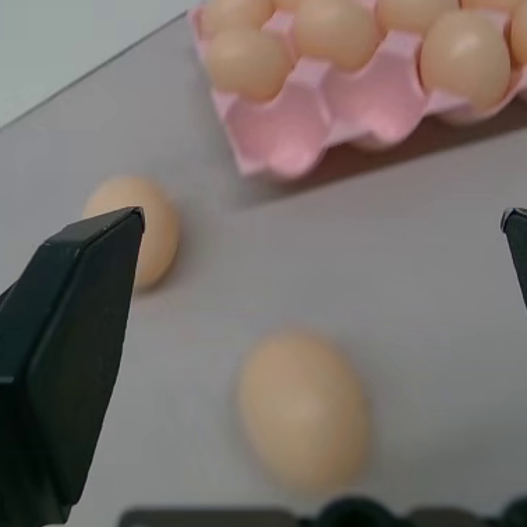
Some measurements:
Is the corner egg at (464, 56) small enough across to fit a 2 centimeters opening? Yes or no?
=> No
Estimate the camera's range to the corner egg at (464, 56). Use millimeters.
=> 232 millimeters, roughly.
